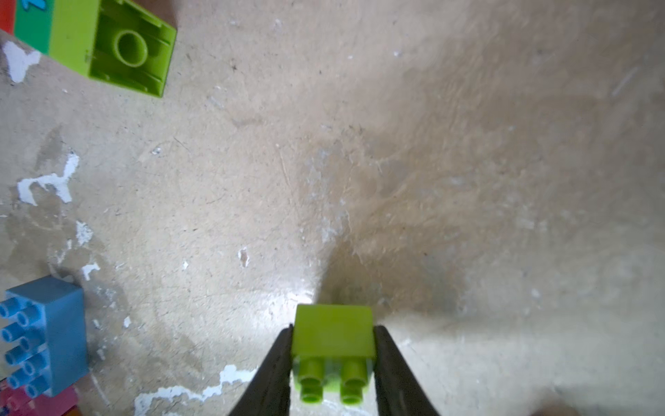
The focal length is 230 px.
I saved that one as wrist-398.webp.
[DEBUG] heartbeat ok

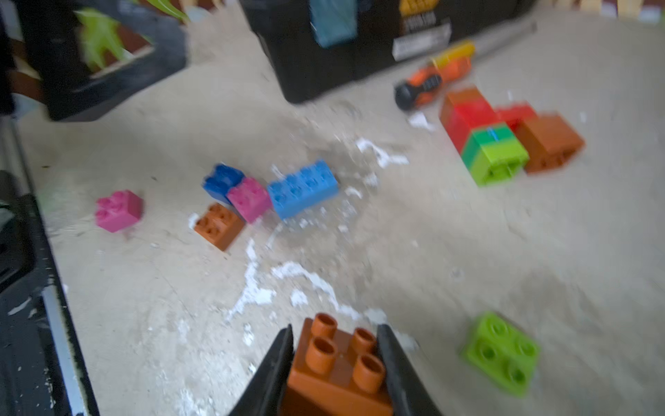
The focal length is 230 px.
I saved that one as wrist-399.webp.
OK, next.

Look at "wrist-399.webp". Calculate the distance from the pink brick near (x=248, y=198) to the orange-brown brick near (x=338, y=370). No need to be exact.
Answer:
around 0.19m
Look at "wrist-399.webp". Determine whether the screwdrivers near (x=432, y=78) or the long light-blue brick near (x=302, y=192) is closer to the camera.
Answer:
the long light-blue brick
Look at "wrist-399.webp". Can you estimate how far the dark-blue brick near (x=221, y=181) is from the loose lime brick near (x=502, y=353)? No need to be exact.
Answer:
around 0.26m
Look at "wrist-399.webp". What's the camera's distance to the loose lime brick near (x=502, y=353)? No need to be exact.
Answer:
around 0.14m
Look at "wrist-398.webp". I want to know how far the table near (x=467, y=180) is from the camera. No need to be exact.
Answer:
around 0.10m
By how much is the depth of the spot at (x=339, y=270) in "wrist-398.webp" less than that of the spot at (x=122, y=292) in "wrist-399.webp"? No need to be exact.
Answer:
0.11m
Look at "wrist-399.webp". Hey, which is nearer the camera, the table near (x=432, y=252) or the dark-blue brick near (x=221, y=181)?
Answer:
the table
